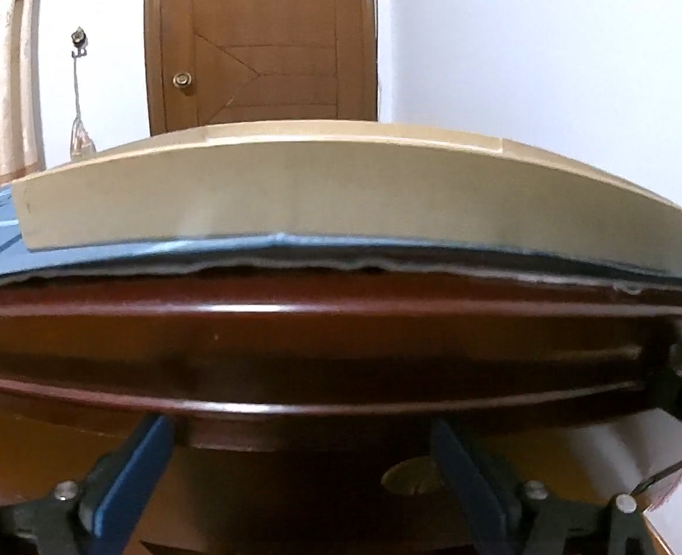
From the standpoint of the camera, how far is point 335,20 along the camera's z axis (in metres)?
1.011

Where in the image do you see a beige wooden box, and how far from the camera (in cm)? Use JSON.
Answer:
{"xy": [287, 201], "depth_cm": 9.0}

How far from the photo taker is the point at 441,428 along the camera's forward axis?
0.088 metres

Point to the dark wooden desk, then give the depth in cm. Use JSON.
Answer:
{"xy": [310, 341], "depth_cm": 7.6}

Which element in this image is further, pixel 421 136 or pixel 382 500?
pixel 421 136

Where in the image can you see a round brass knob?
(412,478)

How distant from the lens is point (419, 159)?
86mm

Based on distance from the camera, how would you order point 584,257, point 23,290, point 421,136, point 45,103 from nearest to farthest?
1. point 23,290
2. point 584,257
3. point 421,136
4. point 45,103

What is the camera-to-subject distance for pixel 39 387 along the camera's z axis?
7.9 centimetres

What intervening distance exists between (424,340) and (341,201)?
1.58 inches

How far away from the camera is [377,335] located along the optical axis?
7.7 centimetres

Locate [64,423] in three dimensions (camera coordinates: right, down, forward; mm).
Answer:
(-87, 44, 82)

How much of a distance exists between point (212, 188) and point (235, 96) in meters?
1.190

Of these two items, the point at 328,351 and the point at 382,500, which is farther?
the point at 382,500

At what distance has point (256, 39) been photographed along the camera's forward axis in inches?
39.16

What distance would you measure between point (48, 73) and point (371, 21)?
109.7 cm

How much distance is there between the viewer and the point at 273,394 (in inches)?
3.24

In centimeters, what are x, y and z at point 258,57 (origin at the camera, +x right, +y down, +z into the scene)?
(-25.1, -75.1, 102.8)

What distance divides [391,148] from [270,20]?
124.6cm

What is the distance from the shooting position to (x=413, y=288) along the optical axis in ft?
0.260
